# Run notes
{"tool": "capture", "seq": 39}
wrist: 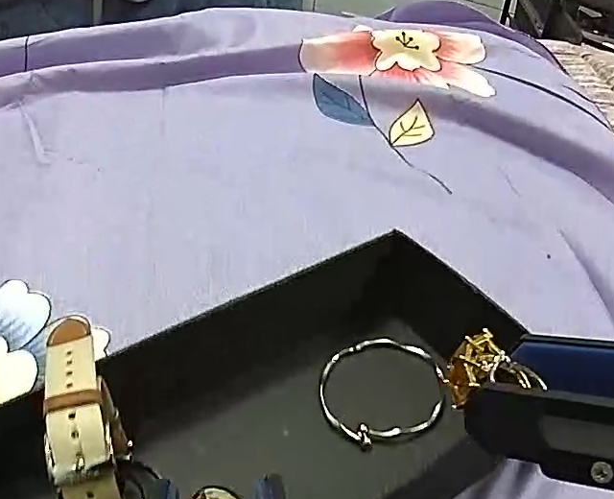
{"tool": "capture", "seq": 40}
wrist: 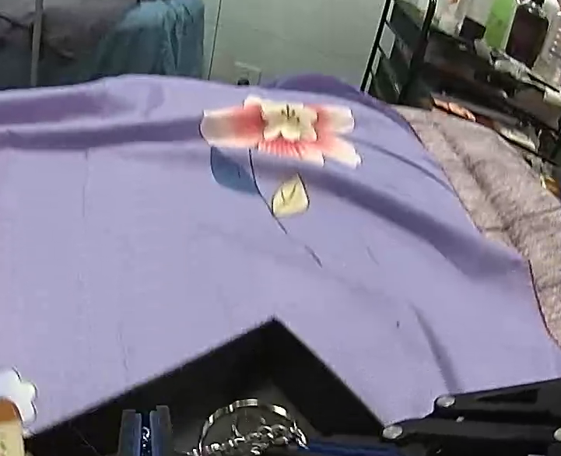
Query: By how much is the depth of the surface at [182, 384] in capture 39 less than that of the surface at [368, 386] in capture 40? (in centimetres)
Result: 5 centimetres
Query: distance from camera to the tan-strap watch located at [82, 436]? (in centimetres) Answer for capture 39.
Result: 14 centimetres
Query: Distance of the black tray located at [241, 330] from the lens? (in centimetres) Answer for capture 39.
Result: 22 centimetres
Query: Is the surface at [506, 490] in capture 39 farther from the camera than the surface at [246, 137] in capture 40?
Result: No
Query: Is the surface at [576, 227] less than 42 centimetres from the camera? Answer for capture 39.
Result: Yes
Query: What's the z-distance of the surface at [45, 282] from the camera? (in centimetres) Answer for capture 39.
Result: 27 centimetres
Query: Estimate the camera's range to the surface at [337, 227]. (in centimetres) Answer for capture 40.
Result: 37 centimetres
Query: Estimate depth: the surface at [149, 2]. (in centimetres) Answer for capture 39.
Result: 82 centimetres
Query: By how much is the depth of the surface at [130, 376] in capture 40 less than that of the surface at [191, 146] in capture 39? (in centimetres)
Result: 13 centimetres
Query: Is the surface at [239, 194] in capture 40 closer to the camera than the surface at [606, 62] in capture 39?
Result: Yes
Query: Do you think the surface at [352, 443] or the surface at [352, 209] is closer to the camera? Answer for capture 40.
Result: The surface at [352, 443]
